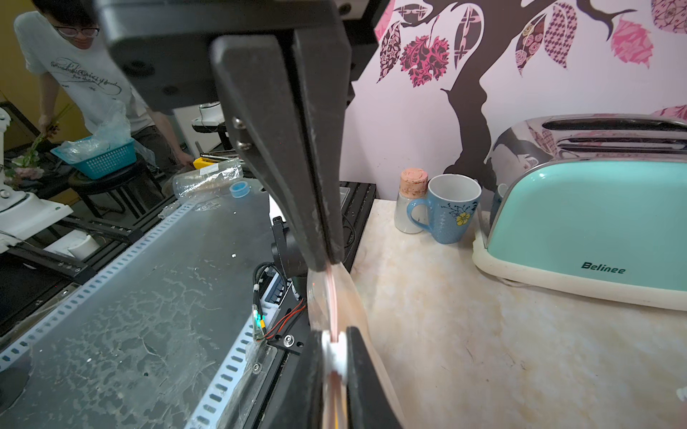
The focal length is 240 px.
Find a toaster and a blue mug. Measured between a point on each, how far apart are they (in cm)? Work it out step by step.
Toaster: at (583, 207), depth ≈ 28.6 cm
Blue mug: at (452, 200), depth ≈ 38.4 cm
Difference in the image plane ≈ 11.0 cm
Depth difference = 38.4 - 28.6 = 9.8 cm
Straight-line distance = √(difference in the image plane² + depth difference²) = √(11.0² + 9.8²) = 14.7 cm
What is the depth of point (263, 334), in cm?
34.9
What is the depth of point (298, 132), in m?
0.082
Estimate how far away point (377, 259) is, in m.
0.445
